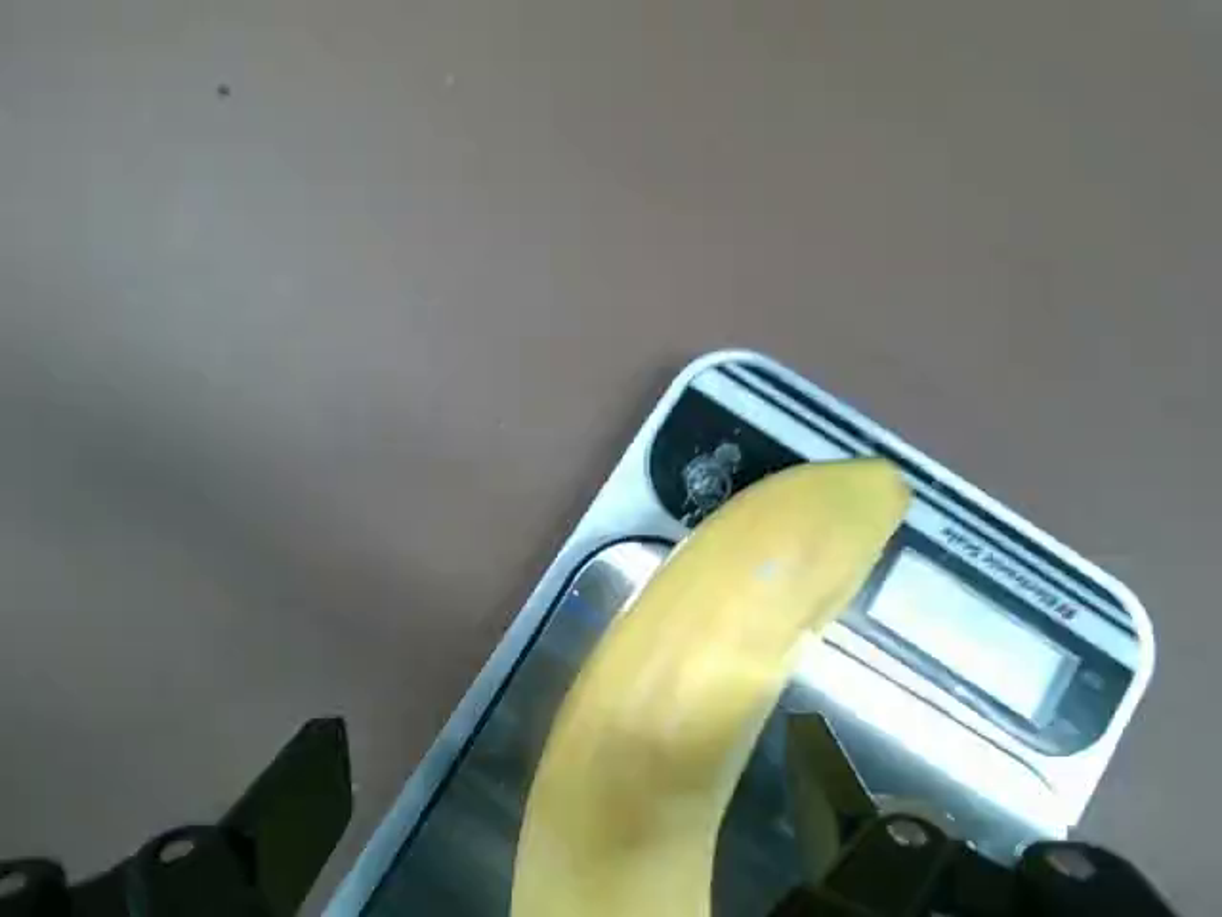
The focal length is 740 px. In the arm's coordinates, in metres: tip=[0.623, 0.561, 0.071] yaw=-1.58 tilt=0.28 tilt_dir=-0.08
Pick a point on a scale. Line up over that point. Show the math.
Scale: pixel (957, 640)
Going straight down, the gripper lands at: (572, 720)
Gap right in the picture ~ 0.098 m
Gap up in the picture ~ 0.014 m
Picture right, in the arm's axes = (cos(yaw), sin(yaw)) = (cos(-1.58), sin(-1.58)) = (-0.009, -1.000)
Picture up, in the arm's axes = (-sin(yaw), cos(yaw)) = (1.000, -0.009)
Move = gap right * picture right + gap up * picture up = 0.098 * (-0.009, -1.000) + 0.014 * (1.000, -0.009) = (0.013, -0.098) m
Goal = tip + move = (0.623, 0.561) + (0.013, -0.098) = (0.636, 0.463) m
Length of the move = sqrt(0.013**2 + (-0.098)**2) = 0.099 m
Lined up to begin with (within 0.02 m)? 0.099 >= 0.02, so no
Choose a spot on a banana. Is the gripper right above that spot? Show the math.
Banana: pixel (695, 707)
Going straight down, the gripper lands at: (572, 720)
Gap right in the picture ~ 0.026 m
Gap up in the picture ~ 0.003 m
Picture right, in the arm's axes = (cos(yaw), sin(yaw)) = (cos(-1.58), sin(-1.58)) = (-0.009, -1.000)
Picture up, in the arm's axes = (-sin(yaw), cos(yaw)) = (1.000, -0.009)
Move = gap right * picture right + gap up * picture up = 0.026 * (-0.009, -1.000) + 0.003 * (1.000, -0.009) = (0.003, -0.026) m
Goal = tip + move = (0.623, 0.561) + (0.003, -0.026) = (0.626, 0.535) m
Length of the move = sqrt(0.003**2 + (-0.026)**2) = 0.026 m
Lined up (within 0.02 m)? 0.026 >= 0.02, so no
